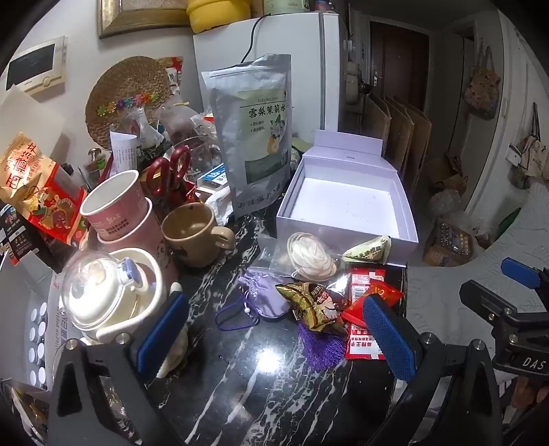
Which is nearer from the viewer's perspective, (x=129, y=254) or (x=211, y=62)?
(x=129, y=254)

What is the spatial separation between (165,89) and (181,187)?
32.6 centimetres

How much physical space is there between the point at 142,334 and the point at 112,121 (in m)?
0.501

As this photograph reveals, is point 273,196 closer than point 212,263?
No

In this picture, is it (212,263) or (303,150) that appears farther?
(303,150)

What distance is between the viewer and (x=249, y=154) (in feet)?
1.089

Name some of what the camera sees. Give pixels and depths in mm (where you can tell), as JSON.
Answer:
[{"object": "fridge", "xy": [295, 67], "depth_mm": 486}, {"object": "green triangular packet", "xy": [369, 250], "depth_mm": 269}, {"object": "open white box", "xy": [343, 202], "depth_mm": 413}, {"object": "lilac pouch", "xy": [263, 293], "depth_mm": 253}, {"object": "clear bag", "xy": [310, 256]}, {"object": "white kettle", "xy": [103, 295], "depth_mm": 120}]

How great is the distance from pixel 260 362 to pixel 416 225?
1628mm

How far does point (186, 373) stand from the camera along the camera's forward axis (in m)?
0.202

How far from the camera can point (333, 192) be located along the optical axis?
17.24 inches

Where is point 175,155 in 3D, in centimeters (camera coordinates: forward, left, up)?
(23.7, 12.6, 9.8)

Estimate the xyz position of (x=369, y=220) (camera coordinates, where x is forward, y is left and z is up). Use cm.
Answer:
(37.2, -18.2, 2.2)

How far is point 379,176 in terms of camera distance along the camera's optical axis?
0.421 meters

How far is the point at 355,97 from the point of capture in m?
1.071

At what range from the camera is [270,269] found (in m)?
0.266

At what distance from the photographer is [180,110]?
1.518 feet

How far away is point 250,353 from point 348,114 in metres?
1.308

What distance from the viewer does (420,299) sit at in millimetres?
502
